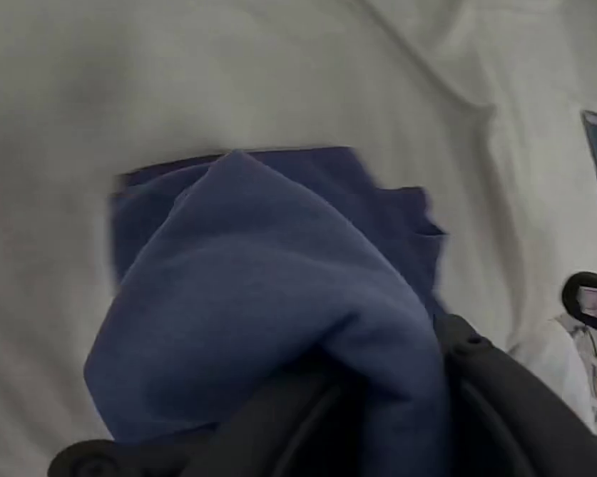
Q1. For this image, is the camera closer to the spot at <431, 172> or not, when compared with the spot at <256, 361>?
(A) No
(B) Yes
A1. A

Q2. Please give distance of the spot at <431, 172> from the spot at <256, 361>.
(A) 46.8 cm
(B) 27.6 cm
(C) 134.8 cm
(D) 79.4 cm
A2. B

Q3. Depth reading at the spot at <448, 130>?
(A) 19.3 cm
(B) 34.3 cm
A3. B

Q4. Please determine whether the spot at <109, 134> is closer to the camera than the spot at <447, 349>.
(A) No
(B) Yes
A4. A

Q5. Please tell me the depth of the spot at <513, 197> as seen from the camera.
(A) 53.5 cm
(B) 25.1 cm
(C) 36.7 cm
A5. C

